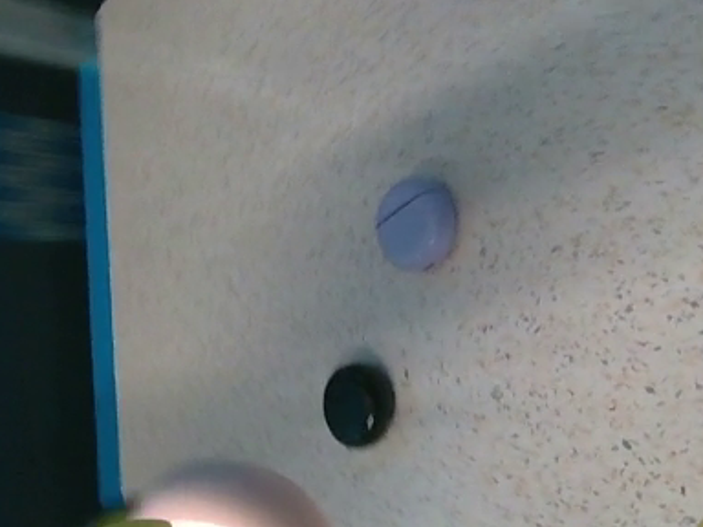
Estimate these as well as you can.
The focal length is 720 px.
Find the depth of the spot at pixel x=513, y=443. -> 0.340 metres
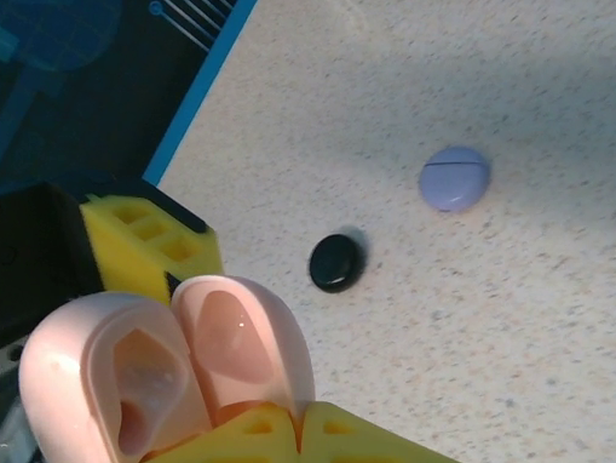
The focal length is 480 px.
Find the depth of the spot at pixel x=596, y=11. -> 0.342 metres
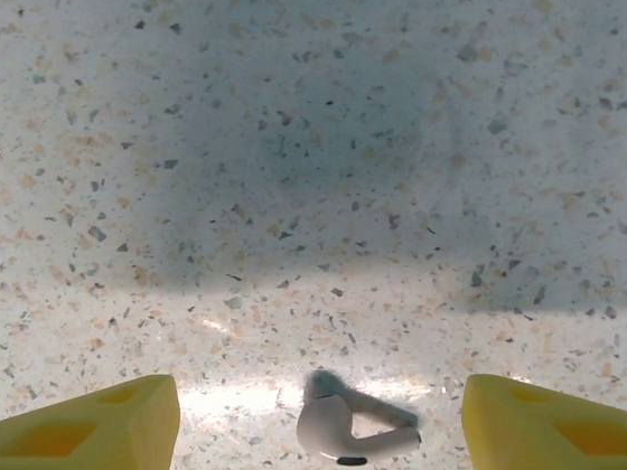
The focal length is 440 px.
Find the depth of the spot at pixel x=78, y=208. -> 0.113 metres
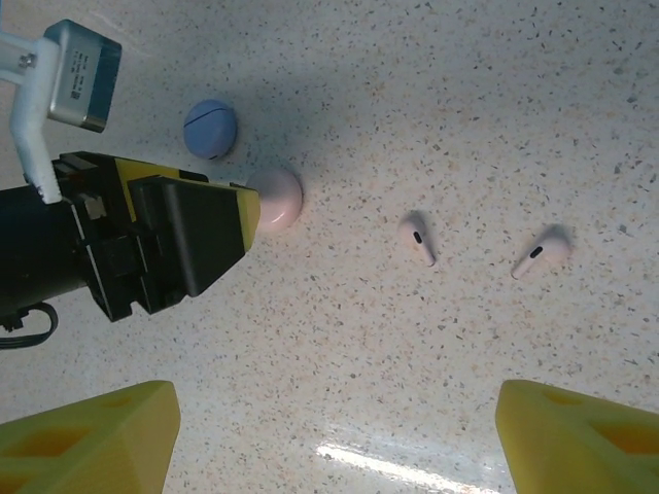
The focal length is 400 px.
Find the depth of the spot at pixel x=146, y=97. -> 0.397 metres
